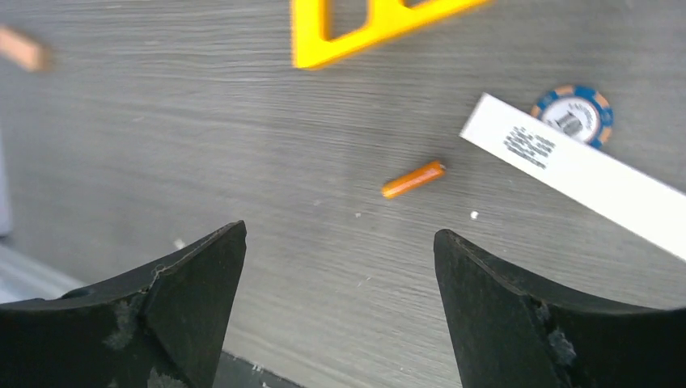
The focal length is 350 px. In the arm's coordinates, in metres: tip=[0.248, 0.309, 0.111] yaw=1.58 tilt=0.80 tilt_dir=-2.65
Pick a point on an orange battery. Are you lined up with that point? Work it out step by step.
Orange battery: pixel (432, 171)
Going straight down, the gripper lands at: (401, 195)
Offset right in the picture ≈ 0.019 m
Offset up in the picture ≈ 0.018 m
Picture right, in the arm's axes = (cos(yaw), sin(yaw)) = (cos(1.58), sin(1.58)) = (-0.009, 1.000)
Picture up, in the arm's axes = (-sin(yaw), cos(yaw)) = (-1.000, -0.009)
Move = offset right · picture right + offset up · picture up = 0.019 · (-0.009, 1.000) + 0.018 · (-1.000, -0.009) = (-0.018, 0.019) m
New position = tip + move = (0.248, 0.309) + (-0.018, 0.019) = (0.230, 0.328) m
Distance to move = √((-0.018)² + 0.019²) = 0.026 m
Lined up (within 0.02 m)? 0.026 ≥ 0.02, so no
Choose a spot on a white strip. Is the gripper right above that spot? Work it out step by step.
White strip: pixel (611, 187)
Going straight down, the gripper lands at: (401, 195)
Offset right in the picture ≈ 0.115 m
Offset up in the picture ≈ 0.014 m
Picture right, in the arm's axes = (cos(yaw), sin(yaw)) = (cos(1.58), sin(1.58)) = (-0.009, 1.000)
Picture up, in the arm's axes = (-sin(yaw), cos(yaw)) = (-1.000, -0.009)
Move = offset right · picture right + offset up · picture up = 0.115 · (-0.009, 1.000) + 0.014 · (-1.000, -0.009) = (-0.015, 0.115) m
New position = tip + move = (0.248, 0.309) + (-0.015, 0.115) = (0.233, 0.424) m
Distance to move = √((-0.015)² + 0.115²) = 0.116 m
Lined up (within 0.02 m)? 0.116 ≥ 0.02, so no
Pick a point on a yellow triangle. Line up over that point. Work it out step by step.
Yellow triangle: pixel (394, 19)
Going straight down, the gripper lands at: (401, 195)
Offset right in the picture ≈ -0.005 m
Offset up in the picture ≈ 0.108 m
Picture right, in the arm's axes = (cos(yaw), sin(yaw)) = (cos(1.58), sin(1.58)) = (-0.009, 1.000)
Picture up, in the arm's axes = (-sin(yaw), cos(yaw)) = (-1.000, -0.009)
Move = offset right · picture right + offset up · picture up = -0.005 · (-0.009, 1.000) + 0.108 · (-1.000, -0.009) = (-0.108, -0.006) m
New position = tip + move = (0.248, 0.309) + (-0.108, -0.006) = (0.140, 0.303) m
Distance to move = √((-0.108)² + (-0.006)²) = 0.108 m
Lined up before the move (within 0.02 m)? 0.108 ≥ 0.02, so no
